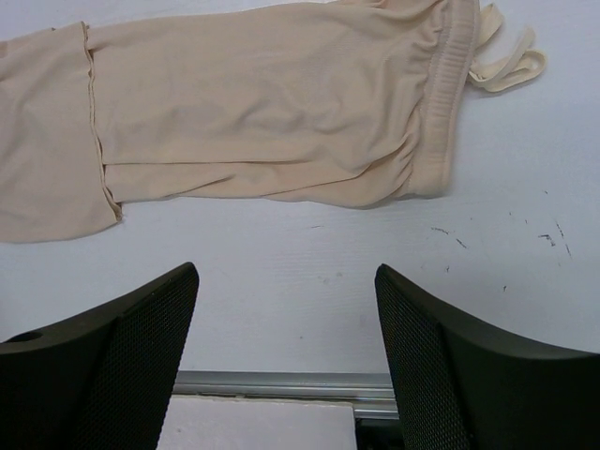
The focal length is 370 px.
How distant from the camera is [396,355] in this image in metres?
0.118

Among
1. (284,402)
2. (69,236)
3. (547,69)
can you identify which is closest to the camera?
(547,69)

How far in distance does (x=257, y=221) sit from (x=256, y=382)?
183 mm

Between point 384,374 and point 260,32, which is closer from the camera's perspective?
point 260,32

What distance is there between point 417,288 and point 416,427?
0.039 metres

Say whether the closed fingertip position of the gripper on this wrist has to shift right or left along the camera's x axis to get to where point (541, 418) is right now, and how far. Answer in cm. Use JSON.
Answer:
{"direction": "right", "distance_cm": 4.1}

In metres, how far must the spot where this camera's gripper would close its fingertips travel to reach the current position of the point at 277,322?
0.252

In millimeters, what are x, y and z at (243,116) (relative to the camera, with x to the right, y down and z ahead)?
(-53, -105, 339)

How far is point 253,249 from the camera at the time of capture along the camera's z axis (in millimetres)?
378

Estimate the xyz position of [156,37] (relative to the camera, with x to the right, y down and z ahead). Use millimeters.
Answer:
(-139, -186, 350)

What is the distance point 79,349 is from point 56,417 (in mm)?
12

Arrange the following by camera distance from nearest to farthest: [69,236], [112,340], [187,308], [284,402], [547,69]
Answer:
[112,340] < [187,308] < [547,69] < [284,402] < [69,236]

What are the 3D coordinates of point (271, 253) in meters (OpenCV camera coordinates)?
(-0.029, 0.023, 0.375)

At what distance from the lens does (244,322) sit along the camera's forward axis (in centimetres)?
39.8

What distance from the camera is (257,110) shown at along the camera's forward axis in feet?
1.101

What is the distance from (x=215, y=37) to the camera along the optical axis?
1.103ft

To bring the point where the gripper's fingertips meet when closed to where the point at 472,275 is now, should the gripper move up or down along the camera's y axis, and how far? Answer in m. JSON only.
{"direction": "down", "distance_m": 0.024}

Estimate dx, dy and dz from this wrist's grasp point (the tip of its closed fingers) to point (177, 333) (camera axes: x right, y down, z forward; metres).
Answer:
(-0.036, 0.019, -0.024)

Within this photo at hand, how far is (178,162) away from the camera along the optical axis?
1.214 feet

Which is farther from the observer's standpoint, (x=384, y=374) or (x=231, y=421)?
(x=231, y=421)

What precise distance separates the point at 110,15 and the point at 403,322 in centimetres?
41.6

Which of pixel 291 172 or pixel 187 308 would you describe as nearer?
pixel 187 308

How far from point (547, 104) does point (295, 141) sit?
0.209 meters

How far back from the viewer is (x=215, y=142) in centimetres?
35.2

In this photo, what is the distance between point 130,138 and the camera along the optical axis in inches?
14.66

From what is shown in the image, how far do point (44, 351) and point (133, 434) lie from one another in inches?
1.72

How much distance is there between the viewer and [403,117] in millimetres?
304
